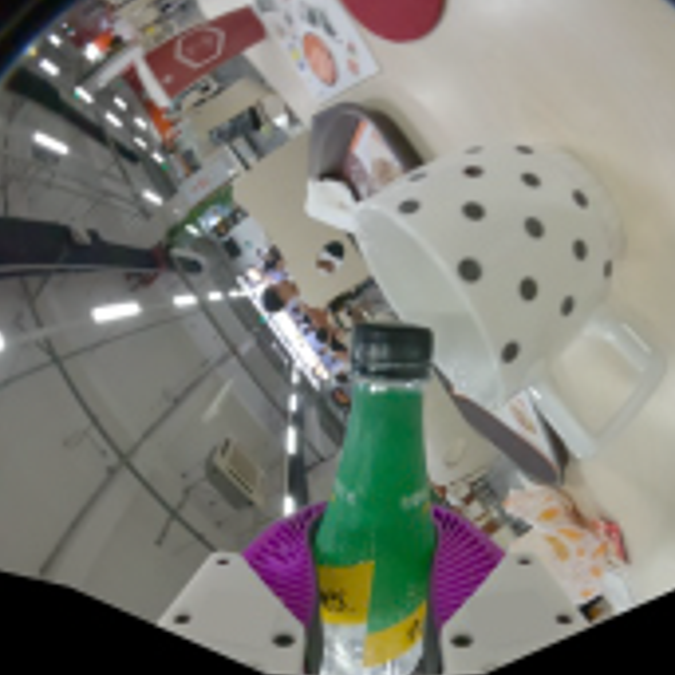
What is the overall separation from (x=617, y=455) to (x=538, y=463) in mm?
155

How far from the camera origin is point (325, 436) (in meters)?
7.964

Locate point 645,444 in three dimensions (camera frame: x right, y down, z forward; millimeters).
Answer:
(177, 57, 131)

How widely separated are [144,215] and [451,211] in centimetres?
806.1

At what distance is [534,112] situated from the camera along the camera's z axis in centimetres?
9.5

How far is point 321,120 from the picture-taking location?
0.806 ft

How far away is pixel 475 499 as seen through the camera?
6198 mm

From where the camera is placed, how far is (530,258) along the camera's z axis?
0.084 m

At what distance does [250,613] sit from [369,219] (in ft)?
0.437

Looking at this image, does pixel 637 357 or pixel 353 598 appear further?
pixel 637 357

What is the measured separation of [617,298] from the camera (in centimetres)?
11.4

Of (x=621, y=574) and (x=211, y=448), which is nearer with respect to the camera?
(x=621, y=574)

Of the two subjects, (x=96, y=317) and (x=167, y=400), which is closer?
(x=96, y=317)

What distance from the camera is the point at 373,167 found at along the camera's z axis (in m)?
0.280

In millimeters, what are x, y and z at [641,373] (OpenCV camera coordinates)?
(144, 13, 116)

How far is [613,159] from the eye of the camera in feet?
0.248

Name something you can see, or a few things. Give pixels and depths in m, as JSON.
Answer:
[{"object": "green plastic bottle", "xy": [376, 519], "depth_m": 0.094}]

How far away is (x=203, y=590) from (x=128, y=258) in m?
6.316
